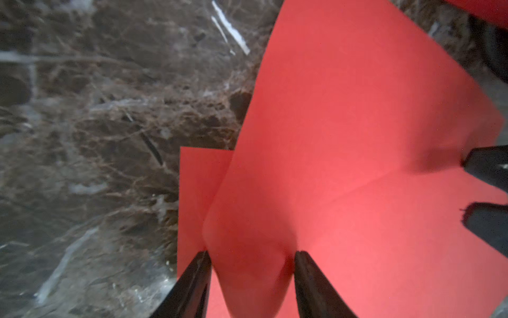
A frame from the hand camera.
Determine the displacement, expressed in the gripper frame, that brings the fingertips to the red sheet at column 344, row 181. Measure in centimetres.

Right by 5.4 cm, up by 3.0 cm, forward by 2.4 cm

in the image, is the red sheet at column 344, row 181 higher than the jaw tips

Yes

